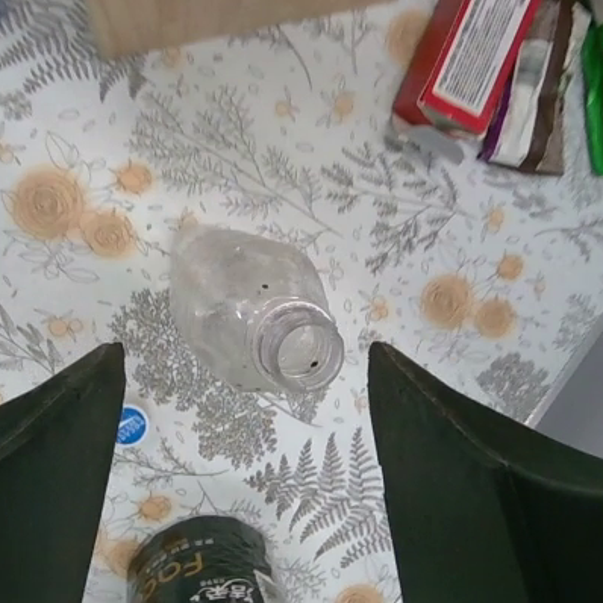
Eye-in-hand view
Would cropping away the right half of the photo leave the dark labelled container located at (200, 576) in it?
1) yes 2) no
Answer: 1
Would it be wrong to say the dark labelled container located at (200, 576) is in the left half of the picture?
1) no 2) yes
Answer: 1
